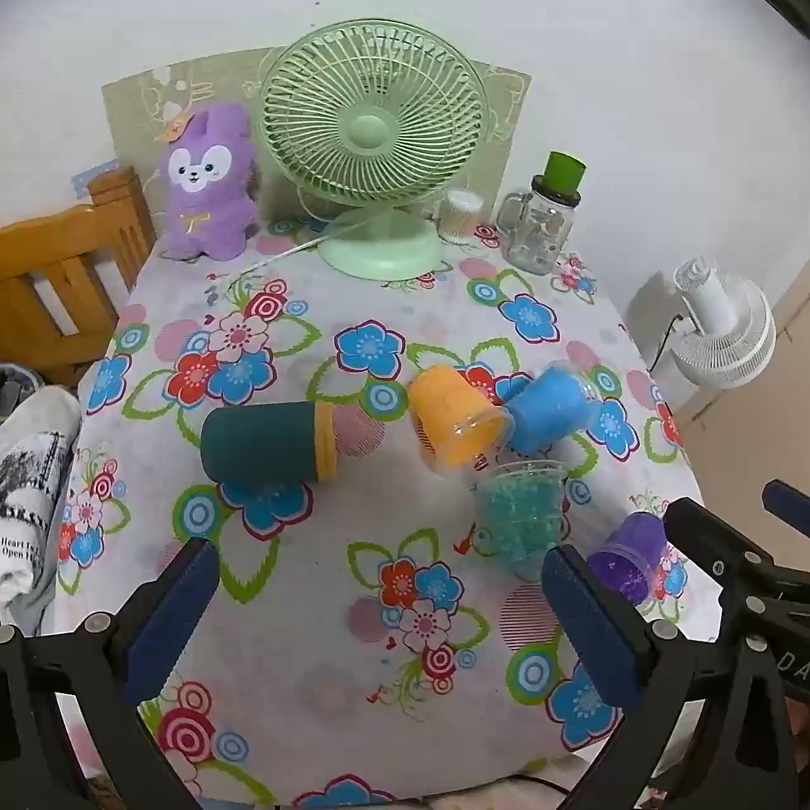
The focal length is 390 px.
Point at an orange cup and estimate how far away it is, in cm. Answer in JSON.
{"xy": [460, 420], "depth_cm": 29.7}
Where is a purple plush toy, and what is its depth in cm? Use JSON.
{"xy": [208, 167], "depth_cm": 37.5}
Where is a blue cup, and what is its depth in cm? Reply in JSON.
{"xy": [558, 403], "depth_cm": 32.5}
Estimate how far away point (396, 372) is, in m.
0.400
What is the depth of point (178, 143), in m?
0.353
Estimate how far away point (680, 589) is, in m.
0.297
